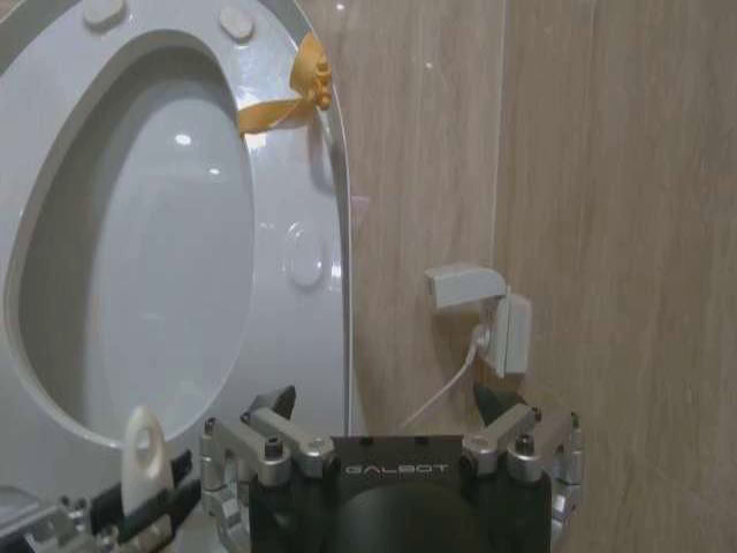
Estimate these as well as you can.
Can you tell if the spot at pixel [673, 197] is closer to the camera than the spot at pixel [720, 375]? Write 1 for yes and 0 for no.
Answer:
0
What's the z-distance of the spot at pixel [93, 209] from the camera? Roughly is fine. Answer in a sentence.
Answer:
The spot at pixel [93, 209] appears at a camera distance of 361 mm.
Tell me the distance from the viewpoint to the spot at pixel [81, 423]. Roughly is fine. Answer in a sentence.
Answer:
In this image, the depth of the spot at pixel [81, 423] is roughly 338 mm.
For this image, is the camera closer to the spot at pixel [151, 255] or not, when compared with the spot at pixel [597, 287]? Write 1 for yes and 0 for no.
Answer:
1
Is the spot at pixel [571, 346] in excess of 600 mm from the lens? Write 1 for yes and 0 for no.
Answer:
0
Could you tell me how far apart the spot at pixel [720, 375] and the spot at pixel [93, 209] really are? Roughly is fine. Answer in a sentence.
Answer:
The real-world distance between the spot at pixel [720, 375] and the spot at pixel [93, 209] is approximately 566 mm.
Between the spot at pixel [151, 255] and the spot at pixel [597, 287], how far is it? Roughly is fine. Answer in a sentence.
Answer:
The direct distance between the spot at pixel [597, 287] and the spot at pixel [151, 255] works out to 490 mm.
